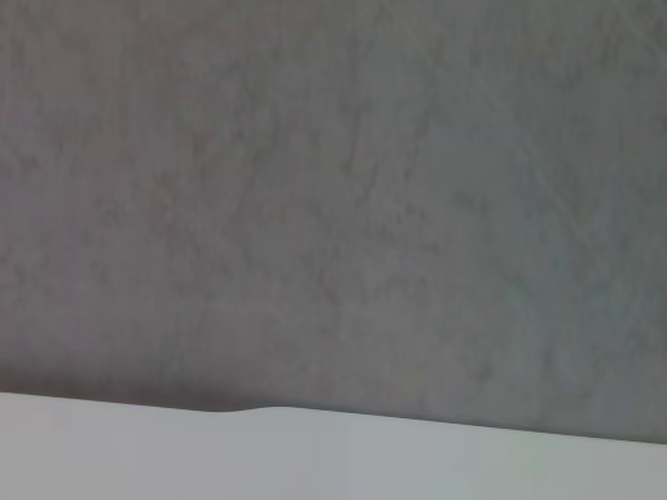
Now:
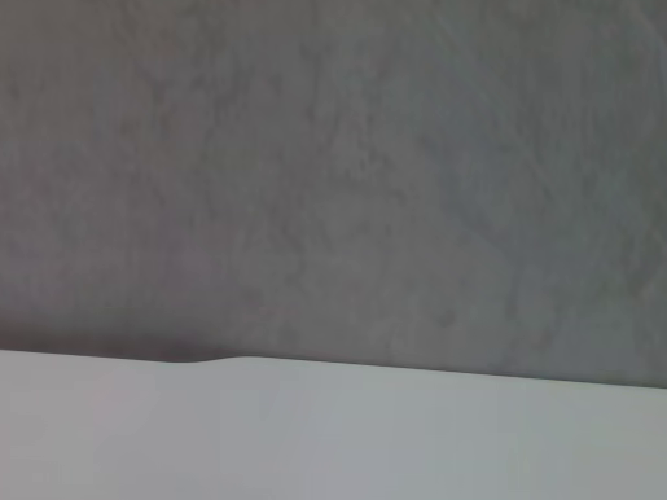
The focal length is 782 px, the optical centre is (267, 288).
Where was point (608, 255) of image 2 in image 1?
[646, 314]
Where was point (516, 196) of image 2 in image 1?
[553, 253]
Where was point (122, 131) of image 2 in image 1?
[161, 183]
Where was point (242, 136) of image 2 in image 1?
[279, 189]
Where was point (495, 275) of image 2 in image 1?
[531, 331]
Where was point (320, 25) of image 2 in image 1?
[359, 83]
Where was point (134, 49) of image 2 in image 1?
[175, 104]
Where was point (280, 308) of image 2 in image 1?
[313, 359]
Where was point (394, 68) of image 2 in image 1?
[431, 125]
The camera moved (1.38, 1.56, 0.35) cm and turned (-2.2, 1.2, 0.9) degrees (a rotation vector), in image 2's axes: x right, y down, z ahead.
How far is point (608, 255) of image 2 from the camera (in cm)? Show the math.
In image 1: (646, 314)
Lens distortion: small
With the camera's turn undone = (646, 314) rotated by (2.2, -1.2, -0.9) degrees = (626, 278)
Disparity in y = 278 − 255 = 23 px
Pixels from centre = 278 − 288 = -10 px
Depth = (focal length × move down − pixels from centre × move ahead) / disparity = (782 × 1.56 − (-10) × 0.35) / 23 = (1219.92 − (-3.5)) / 23 = 1223.42 / 23 = 53.2 cm
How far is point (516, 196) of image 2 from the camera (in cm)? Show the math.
In image 1: (553, 253)
Lens distortion: small
With the camera's turn undone = (553, 253) rotated by (2.2, -1.2, -0.9) degrees = (534, 219)
Disparity in y = 219 − 196 = 23 px
Pixels from centre = 219 − 288 = -69 px
Depth = (focal length × move down − pixels from centre × move ahead) / disparity = (782 × 1.56 − (-69) × 0.35) / 23 = (1219.92 − (-24.15)) / 23 = 1244.07 / 23 = 54.1 cm
